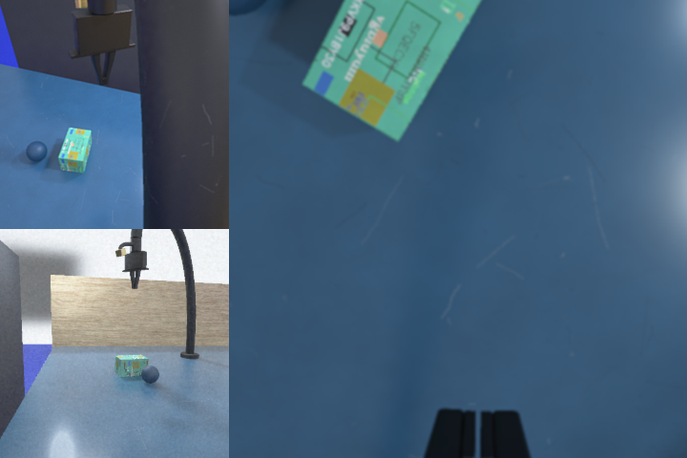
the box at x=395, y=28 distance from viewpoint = 33.0 centimetres
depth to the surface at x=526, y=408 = 48.9 centimetres
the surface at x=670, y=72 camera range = 39.2 centimetres
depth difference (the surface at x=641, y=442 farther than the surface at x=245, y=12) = 13.8 centimetres
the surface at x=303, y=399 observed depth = 49.5 centimetres
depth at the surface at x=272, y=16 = 39.0 centimetres
